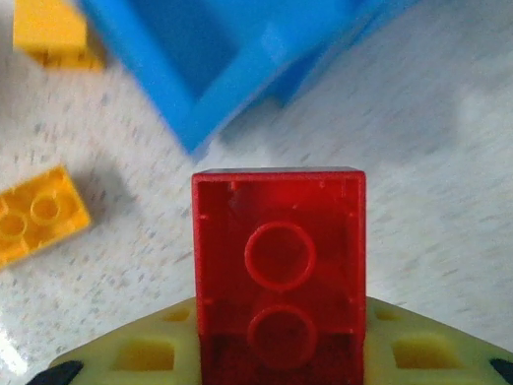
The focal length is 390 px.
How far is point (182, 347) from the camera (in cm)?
6.8
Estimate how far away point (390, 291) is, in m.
0.219
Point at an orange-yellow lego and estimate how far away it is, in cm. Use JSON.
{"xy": [34, 215], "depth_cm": 17.5}
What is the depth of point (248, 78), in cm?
11.6
